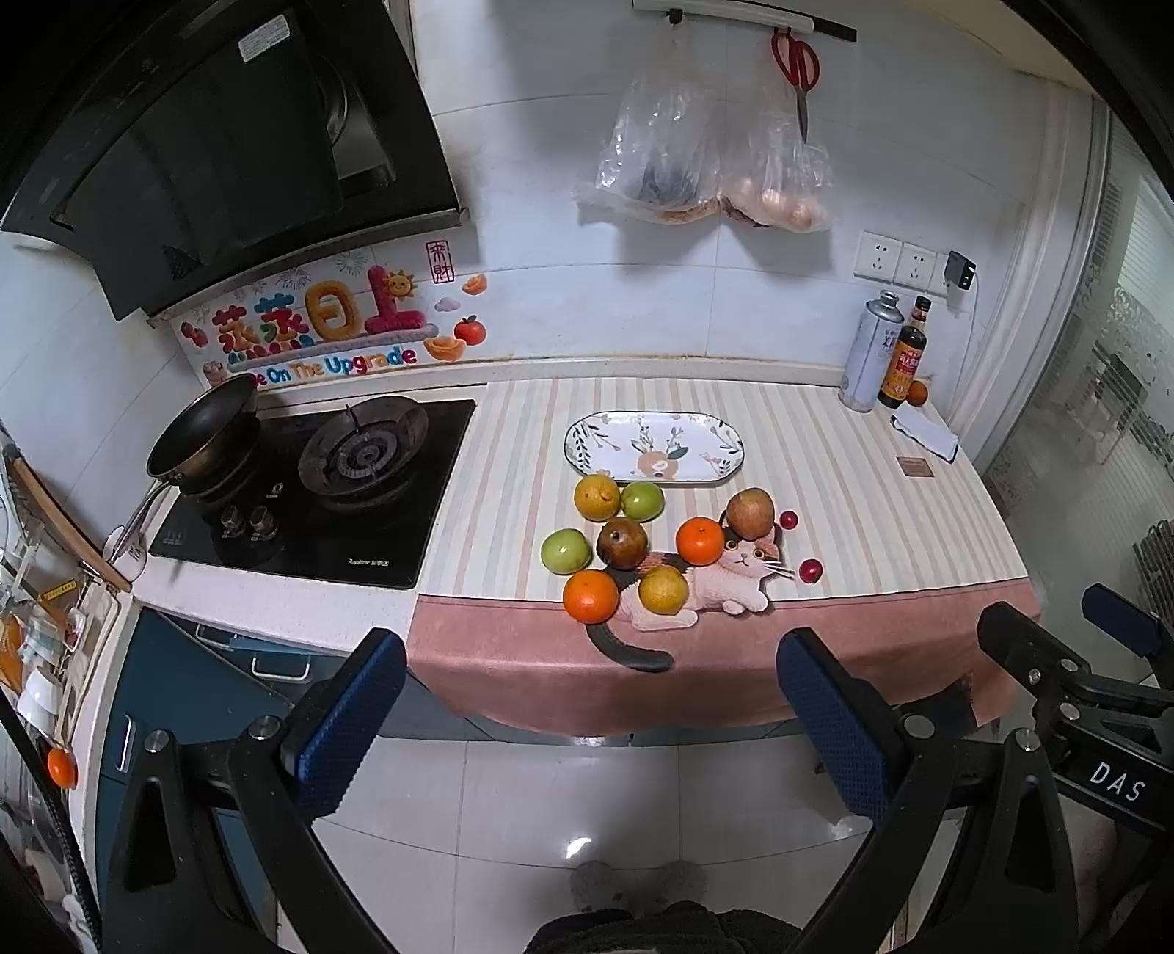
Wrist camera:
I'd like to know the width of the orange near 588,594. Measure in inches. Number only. 2.5
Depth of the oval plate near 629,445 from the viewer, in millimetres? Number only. 718
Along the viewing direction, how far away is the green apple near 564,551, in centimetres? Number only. 54.7
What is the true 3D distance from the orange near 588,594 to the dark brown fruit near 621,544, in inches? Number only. 3.0
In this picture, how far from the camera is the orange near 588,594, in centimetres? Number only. 50.4
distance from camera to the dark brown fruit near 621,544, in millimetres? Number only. 539
